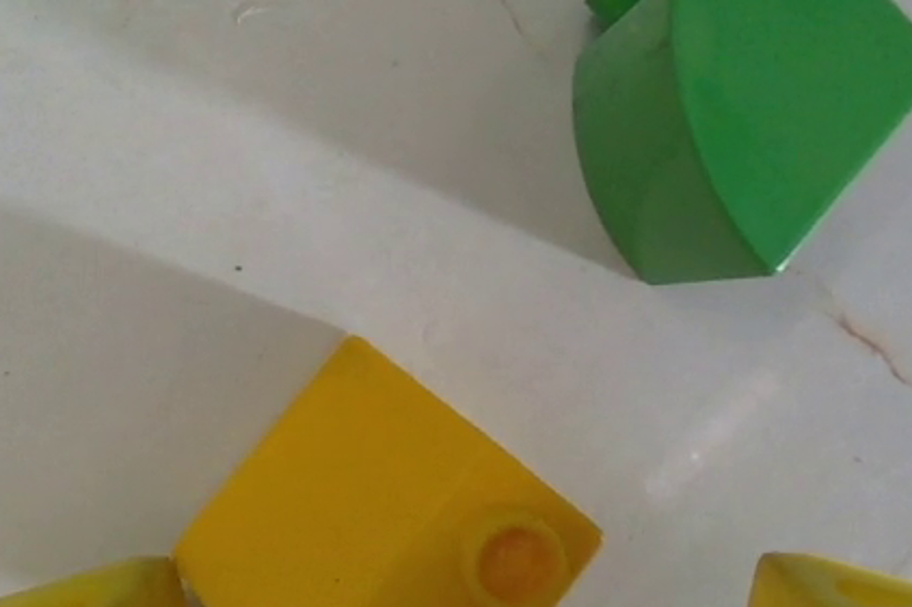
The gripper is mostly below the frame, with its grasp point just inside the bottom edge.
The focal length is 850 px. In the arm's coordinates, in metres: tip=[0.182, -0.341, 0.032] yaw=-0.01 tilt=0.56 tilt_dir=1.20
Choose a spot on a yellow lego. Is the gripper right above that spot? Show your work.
Yellow lego: at (381, 556)
Going straight down, the gripper lands at: (467, 600)
Offset right in the picture: about -0.010 m
Offset up in the picture: about 0.008 m
Picture right, in the arm's axes = (cos(yaw), sin(yaw)) = (cos(-0.01), sin(-0.01)) = (1.000, -0.010)
Picture up, in the arm's axes = (-sin(yaw), cos(yaw)) = (0.010, 1.000)
Move = offset right * picture right + offset up * picture up = -0.010 * (1.000, -0.010) + 0.008 * (0.010, 1.000) = (-0.010, 0.008) m
New position = tip + move = (0.182, -0.341) + (-0.010, 0.008) = (0.172, -0.333) m
Length of the move = sqrt((-0.010)^2 + 0.008^2) = 0.013 m
Lined up (within 0.02 m)? 0.013 < 0.02, so yes
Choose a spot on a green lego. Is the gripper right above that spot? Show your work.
Green lego: at (750, 70)
Going straight down, the gripper lands at: (467, 600)
Offset right in the picture: about 0.026 m
Offset up in the picture: about 0.055 m
Picture right, in the arm's axes = (cos(yaw), sin(yaw)) = (cos(-0.01), sin(-0.01)) = (1.000, -0.010)
Picture up, in the arm's axes = (-sin(yaw), cos(yaw)) = (0.010, 1.000)
Move = offset right * picture right + offset up * picture up = 0.026 * (1.000, -0.010) + 0.055 * (0.010, 1.000) = (0.027, 0.055) m
New position = tip + move = (0.182, -0.341) + (0.027, 0.055) = (0.209, -0.286) m
Length of the move = sqrt(0.027^2 + 0.055^2) = 0.061 m
Lined up (within 0.02 m)? 0.061 >= 0.02, so no
